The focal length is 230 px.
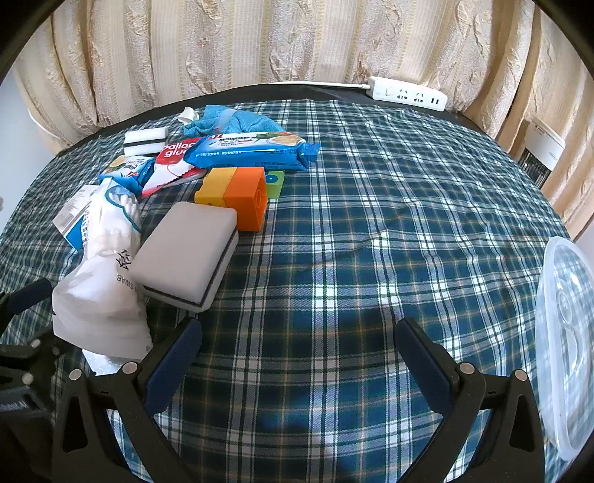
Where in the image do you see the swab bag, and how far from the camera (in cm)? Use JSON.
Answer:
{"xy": [104, 282], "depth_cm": 8.3}

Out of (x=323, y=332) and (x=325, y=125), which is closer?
(x=323, y=332)

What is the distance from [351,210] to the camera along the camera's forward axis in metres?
0.161

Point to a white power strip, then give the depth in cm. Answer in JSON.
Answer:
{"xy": [408, 95], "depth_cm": 33.4}

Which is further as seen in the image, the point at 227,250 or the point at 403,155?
the point at 403,155

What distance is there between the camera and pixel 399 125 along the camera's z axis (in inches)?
10.60

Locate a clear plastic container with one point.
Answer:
(564, 334)

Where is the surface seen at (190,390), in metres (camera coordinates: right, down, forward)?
(-0.054, 0.070, 0.091)

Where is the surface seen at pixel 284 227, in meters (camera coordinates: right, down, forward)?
(-0.009, -0.016, 0.152)

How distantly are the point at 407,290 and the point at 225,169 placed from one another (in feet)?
0.458

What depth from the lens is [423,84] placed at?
1.086ft

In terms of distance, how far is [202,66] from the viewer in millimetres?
304

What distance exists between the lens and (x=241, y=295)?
0.123 m

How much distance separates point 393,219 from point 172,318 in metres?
0.160

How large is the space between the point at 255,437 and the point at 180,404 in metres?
0.041

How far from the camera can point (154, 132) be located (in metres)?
0.192

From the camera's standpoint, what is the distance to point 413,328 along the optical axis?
0.300 feet

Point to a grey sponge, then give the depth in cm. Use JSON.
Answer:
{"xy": [185, 256], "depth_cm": 10.4}

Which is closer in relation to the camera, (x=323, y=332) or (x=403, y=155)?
(x=323, y=332)

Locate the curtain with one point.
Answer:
(297, 41)

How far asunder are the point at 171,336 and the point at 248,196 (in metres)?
0.085

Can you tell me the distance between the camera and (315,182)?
0.180 metres
